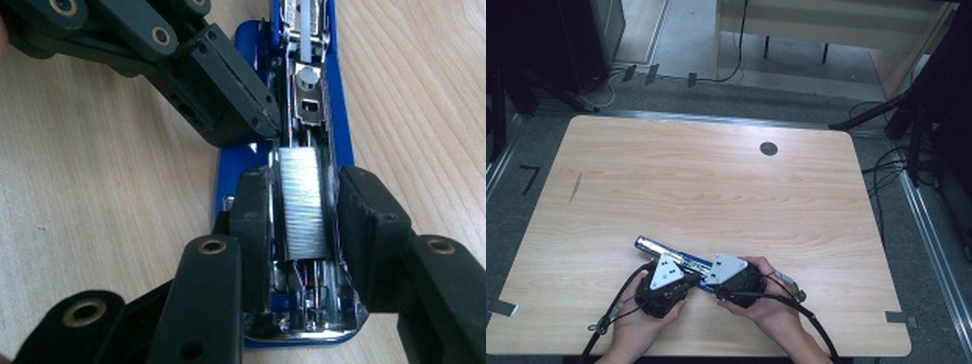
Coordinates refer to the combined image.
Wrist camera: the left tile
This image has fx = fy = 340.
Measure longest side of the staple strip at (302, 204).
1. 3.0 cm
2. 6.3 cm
1
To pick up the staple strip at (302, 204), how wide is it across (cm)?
1.0 cm
